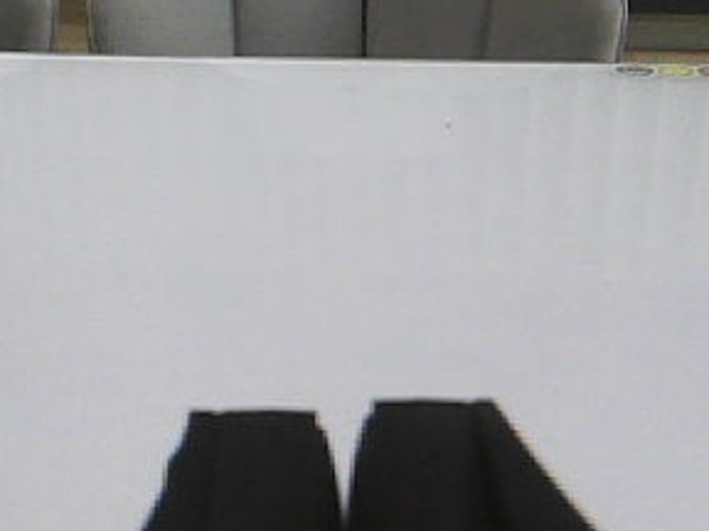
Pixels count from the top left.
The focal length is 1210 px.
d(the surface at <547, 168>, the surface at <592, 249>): 10.1 cm.
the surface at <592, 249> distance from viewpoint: 60.4 cm.
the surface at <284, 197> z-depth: 65.5 cm.
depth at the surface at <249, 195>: 65.7 cm.
